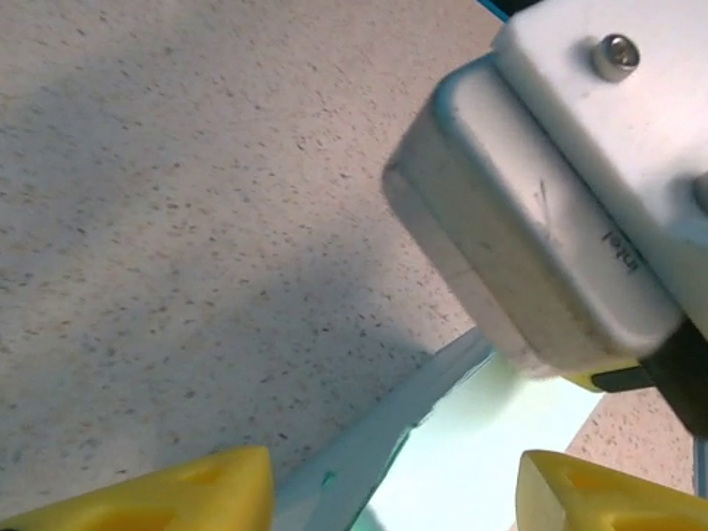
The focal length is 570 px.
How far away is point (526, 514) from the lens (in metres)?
0.09

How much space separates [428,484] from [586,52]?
0.11 m

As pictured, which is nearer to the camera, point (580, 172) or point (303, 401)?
point (580, 172)

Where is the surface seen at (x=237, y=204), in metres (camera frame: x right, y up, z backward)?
(-0.061, 0.032, -0.306)

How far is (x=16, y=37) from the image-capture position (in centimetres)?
30.3

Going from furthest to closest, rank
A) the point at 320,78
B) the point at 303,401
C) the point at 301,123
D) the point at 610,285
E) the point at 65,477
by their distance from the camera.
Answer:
the point at 320,78 > the point at 301,123 > the point at 303,401 > the point at 65,477 > the point at 610,285

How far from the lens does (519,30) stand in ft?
0.22

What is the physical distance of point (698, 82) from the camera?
0.07 meters

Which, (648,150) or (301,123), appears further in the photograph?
(301,123)

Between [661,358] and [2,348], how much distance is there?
226 mm

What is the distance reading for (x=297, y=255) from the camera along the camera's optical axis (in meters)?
0.30

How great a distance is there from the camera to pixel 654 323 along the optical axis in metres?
0.06

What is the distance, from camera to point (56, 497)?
19.7 cm

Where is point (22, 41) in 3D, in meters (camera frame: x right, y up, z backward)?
(-0.171, 0.116, -0.304)

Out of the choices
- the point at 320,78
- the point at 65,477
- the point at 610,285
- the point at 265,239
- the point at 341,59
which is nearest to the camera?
the point at 610,285

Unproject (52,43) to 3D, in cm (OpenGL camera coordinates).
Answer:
(-16.0, 11.8, -31.2)

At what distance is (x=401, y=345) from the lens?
0.989 ft

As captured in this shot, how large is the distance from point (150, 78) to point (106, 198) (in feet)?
0.31

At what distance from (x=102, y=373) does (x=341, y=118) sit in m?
0.23

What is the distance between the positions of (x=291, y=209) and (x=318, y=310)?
6.5 cm

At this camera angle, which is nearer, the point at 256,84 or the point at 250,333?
the point at 250,333

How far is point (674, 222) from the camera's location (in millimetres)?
61

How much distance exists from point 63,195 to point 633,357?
26.1 centimetres
